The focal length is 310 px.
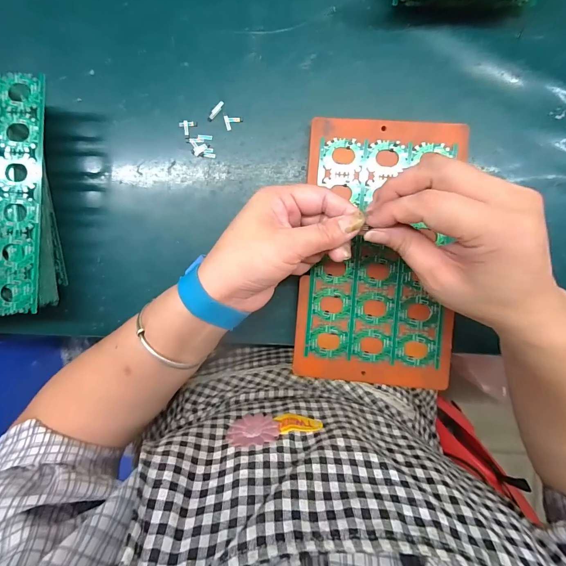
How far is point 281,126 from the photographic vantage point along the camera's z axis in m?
0.292

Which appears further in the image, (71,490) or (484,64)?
(484,64)

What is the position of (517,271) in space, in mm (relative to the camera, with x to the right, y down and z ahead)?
(121, -8, 169)

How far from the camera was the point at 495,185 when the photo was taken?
0.174 meters

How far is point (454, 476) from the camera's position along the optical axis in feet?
0.831

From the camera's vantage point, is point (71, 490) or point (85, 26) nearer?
point (71, 490)

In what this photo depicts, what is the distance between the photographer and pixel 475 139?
0.963 ft

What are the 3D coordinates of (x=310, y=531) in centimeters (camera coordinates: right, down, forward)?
(1.3, 12.9, 18.1)

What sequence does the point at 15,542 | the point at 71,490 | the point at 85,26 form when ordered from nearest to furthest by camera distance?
the point at 15,542 → the point at 71,490 → the point at 85,26

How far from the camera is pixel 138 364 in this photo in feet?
0.797

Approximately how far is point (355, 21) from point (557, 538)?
0.439 meters

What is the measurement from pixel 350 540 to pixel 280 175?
0.268 metres

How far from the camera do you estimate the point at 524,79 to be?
0.928 feet

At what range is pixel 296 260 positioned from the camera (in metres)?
0.207

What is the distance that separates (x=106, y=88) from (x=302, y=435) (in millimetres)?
369

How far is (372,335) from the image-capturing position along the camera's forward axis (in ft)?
0.977

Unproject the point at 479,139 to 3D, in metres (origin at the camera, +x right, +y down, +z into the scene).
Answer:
(0.184, -0.138, 0.293)

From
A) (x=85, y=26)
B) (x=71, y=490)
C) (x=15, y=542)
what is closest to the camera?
(x=15, y=542)

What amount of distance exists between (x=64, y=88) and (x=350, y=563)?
439mm

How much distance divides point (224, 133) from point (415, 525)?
325 millimetres

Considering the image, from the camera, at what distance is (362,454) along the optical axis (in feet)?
0.745

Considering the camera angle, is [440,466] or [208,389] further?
[208,389]
